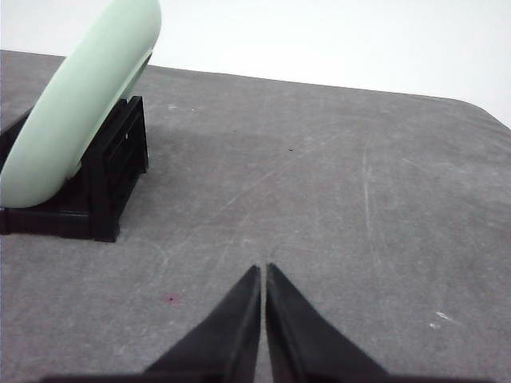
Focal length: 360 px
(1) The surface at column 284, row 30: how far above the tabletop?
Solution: 0.088m
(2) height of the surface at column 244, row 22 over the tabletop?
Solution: 0.093m
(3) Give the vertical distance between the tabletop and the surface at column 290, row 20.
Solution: 0.105m
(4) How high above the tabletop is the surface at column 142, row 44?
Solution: 0.145m
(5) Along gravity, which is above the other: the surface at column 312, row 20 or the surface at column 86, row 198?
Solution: The surface at column 312, row 20
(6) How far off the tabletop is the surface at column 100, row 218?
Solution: 0.022m
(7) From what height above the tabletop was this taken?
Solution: 0.206m
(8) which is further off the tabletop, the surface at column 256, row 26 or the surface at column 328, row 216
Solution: The surface at column 256, row 26
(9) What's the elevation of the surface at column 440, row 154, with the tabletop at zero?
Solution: 0.000m
